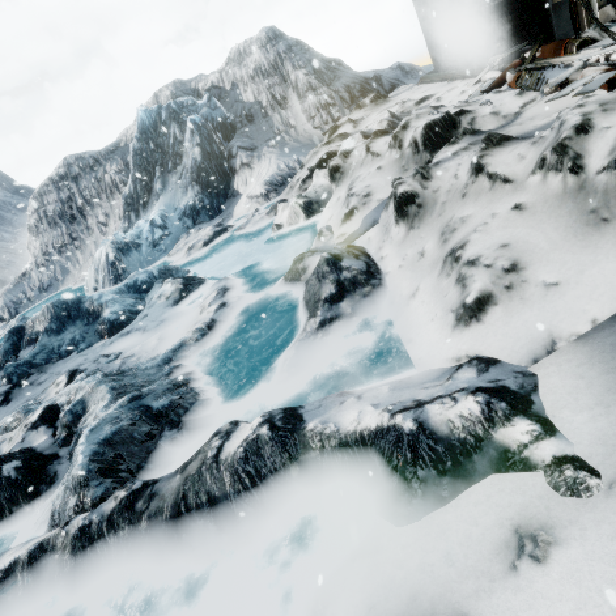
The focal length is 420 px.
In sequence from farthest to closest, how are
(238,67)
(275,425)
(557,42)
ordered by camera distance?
(238,67), (557,42), (275,425)

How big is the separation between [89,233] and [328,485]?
22.9 m

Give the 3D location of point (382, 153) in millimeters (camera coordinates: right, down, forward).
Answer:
(1686, -3430, 9106)

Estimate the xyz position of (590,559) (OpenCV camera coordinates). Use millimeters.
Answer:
(1466, 1298, 2046)

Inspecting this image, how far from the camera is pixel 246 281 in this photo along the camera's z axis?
932 cm

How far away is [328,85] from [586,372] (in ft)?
60.4

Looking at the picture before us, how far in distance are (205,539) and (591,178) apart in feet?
16.2

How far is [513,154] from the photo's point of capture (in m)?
4.93

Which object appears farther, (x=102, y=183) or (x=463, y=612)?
(x=102, y=183)

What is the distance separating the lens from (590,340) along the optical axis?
3105 mm

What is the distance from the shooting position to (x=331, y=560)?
322 centimetres

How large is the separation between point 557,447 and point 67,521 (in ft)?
16.0

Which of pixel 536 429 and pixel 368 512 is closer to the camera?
pixel 536 429

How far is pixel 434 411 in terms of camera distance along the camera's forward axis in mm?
3230

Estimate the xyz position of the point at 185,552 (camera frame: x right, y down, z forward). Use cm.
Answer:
(-107, 218, 391)

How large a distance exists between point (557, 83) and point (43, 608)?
9.37 m

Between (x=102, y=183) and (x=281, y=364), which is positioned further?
(x=102, y=183)

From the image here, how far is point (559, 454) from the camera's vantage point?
8.35 feet

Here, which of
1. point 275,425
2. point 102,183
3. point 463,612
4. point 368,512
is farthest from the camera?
point 102,183

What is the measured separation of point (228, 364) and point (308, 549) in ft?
12.5

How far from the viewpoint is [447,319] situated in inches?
169

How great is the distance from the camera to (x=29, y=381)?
992 centimetres

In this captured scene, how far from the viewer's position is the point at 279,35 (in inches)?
761
